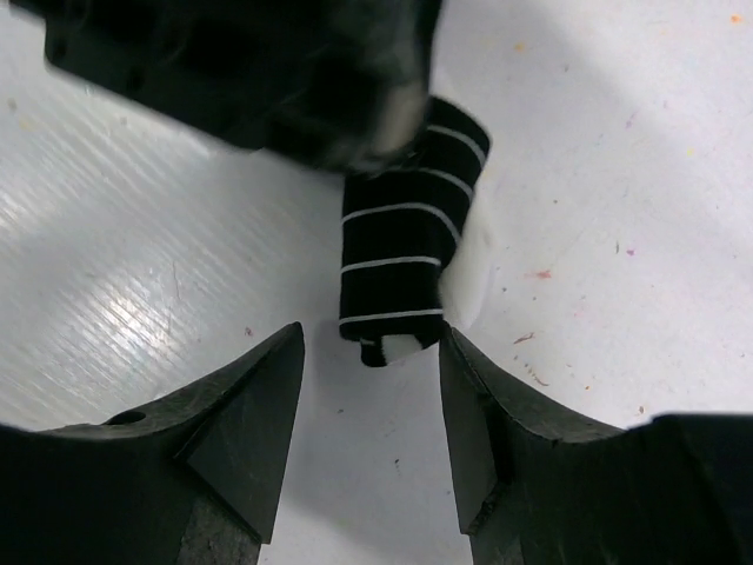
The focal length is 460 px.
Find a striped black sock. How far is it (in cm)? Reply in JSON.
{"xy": [404, 214], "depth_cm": 14.3}
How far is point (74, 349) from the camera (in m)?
0.155
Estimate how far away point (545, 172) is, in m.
0.189
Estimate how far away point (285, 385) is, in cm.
12.2
